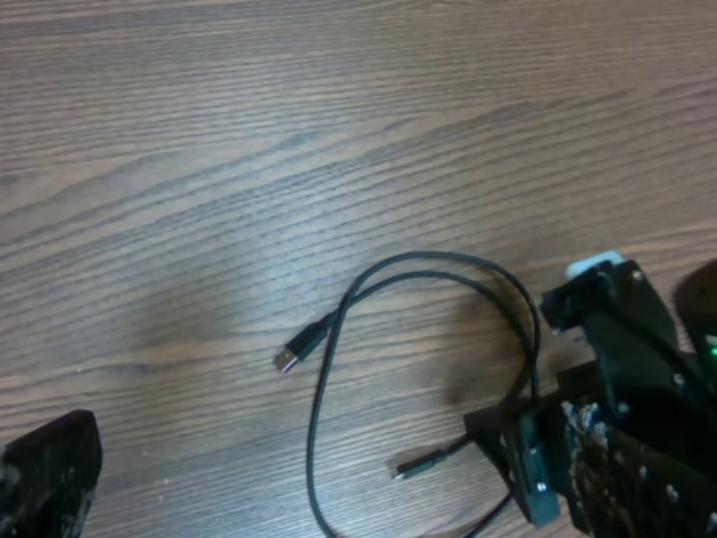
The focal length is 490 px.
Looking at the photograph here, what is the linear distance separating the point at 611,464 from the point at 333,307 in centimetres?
25.2

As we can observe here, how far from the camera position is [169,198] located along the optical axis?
0.307 meters

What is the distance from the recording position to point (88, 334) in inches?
11.52

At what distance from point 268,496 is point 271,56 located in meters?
0.293

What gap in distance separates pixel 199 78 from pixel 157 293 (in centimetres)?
14.2

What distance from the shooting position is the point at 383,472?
0.335 meters

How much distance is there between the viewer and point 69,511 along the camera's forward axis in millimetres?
84

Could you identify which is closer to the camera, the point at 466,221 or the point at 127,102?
the point at 127,102

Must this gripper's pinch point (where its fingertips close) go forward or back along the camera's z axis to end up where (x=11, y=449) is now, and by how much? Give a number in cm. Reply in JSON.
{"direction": "back", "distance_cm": 2.3}

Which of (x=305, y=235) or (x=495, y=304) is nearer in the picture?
(x=305, y=235)

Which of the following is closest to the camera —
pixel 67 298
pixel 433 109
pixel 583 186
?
pixel 67 298

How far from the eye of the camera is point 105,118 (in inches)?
11.78

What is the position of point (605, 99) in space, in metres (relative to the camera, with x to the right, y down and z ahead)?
(0.198, -0.136, 0.390)

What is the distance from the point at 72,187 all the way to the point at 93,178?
13 mm

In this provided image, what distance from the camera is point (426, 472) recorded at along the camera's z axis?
342 millimetres

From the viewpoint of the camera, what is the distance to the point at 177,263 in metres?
0.307

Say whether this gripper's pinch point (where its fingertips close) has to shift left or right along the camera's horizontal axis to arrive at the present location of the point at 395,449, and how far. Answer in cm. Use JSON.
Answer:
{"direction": "right", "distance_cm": 2.8}

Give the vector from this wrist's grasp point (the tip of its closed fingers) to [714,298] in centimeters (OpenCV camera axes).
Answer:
(12.6, -2.4, 7.4)

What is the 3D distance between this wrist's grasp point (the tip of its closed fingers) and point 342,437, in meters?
0.247

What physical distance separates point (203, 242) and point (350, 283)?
10.0 centimetres

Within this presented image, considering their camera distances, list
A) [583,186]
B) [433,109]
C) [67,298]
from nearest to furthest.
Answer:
[67,298] → [433,109] → [583,186]

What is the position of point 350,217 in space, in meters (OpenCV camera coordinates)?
(-0.006, -0.035, 0.336)

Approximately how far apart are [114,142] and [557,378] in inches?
13.32

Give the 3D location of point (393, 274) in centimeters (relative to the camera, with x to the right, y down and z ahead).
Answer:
(2.4, 0.4, 34.1)

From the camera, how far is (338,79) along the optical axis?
33.7cm

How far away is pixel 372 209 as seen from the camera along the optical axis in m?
0.339

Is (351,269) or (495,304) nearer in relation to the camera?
(351,269)
